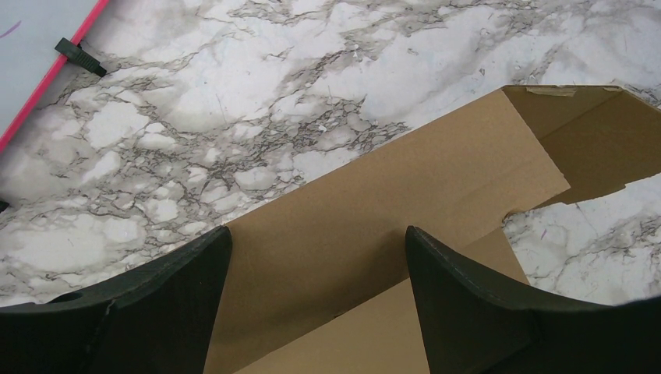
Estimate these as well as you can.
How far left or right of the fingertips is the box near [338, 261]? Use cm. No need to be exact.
right by 1

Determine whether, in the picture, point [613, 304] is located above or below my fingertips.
below

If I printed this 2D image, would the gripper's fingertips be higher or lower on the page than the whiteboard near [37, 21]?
lower

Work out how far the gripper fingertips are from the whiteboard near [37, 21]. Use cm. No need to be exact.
32

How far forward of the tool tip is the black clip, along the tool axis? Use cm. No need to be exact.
21

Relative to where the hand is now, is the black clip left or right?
left

